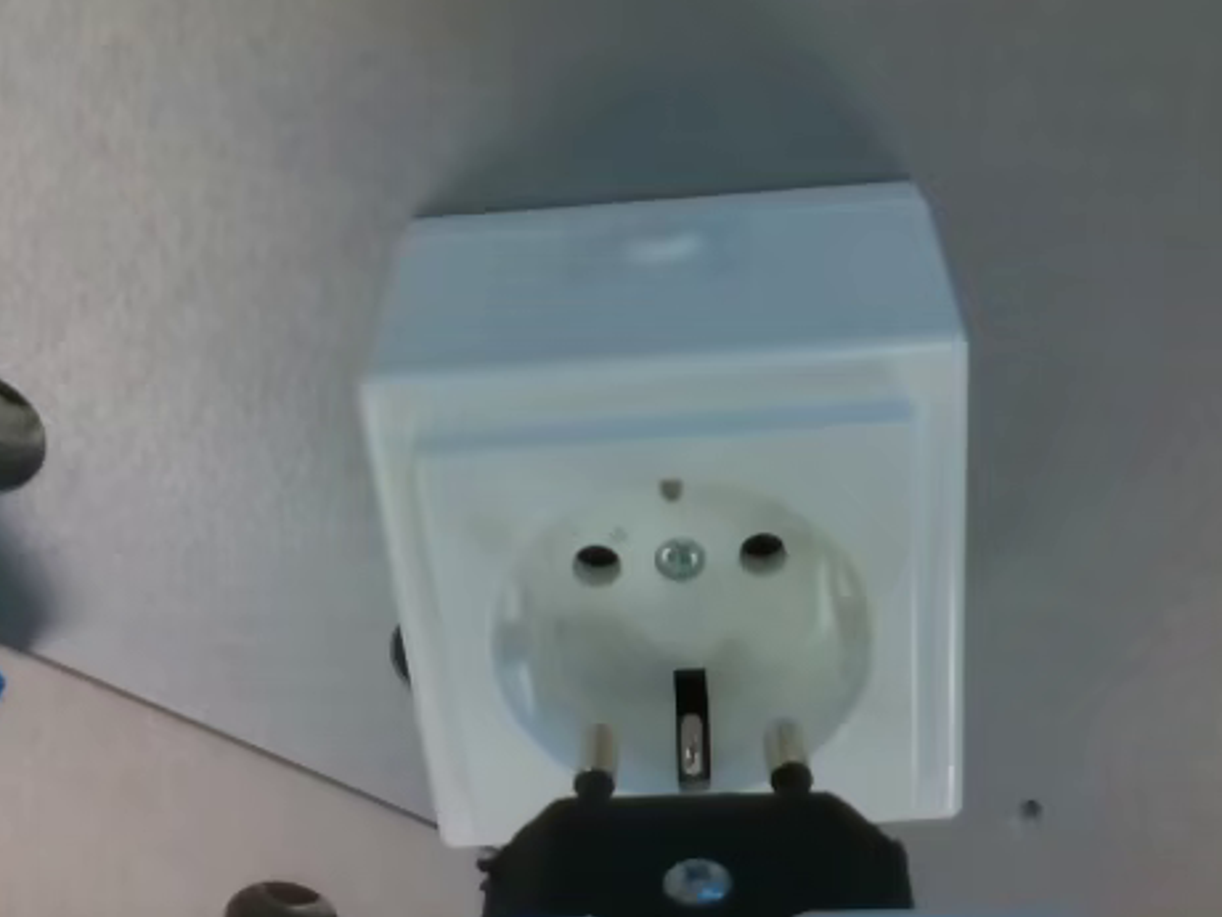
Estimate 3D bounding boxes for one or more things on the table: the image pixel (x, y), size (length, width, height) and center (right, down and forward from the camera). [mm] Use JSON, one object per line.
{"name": "white power socket", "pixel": [618, 449], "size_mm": [58, 57, 48], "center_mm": [8, 5, 188]}

